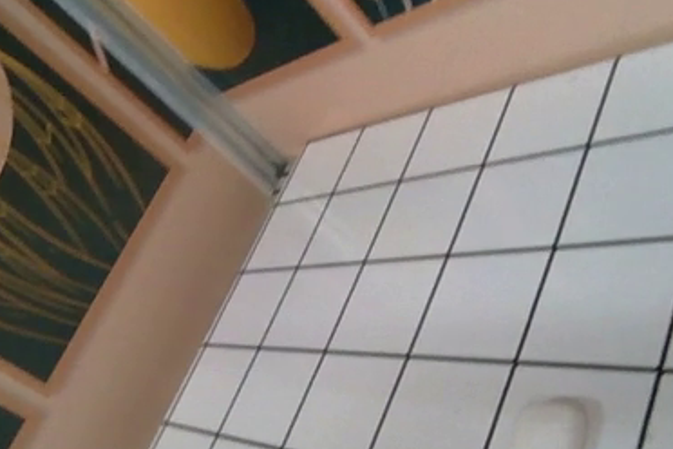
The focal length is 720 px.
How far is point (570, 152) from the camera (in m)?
0.58
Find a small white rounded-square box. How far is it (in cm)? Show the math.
Location: (554, 431)
Edges: (512, 435), (588, 435)
Apparent span = 588 - 512 = 76 px
True span ~ 4.8 cm
Depth = focal length * true span / apparent span = 720 * 4.8 / 76 = 45.5 cm
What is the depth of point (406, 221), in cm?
68.8
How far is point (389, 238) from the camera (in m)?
0.69
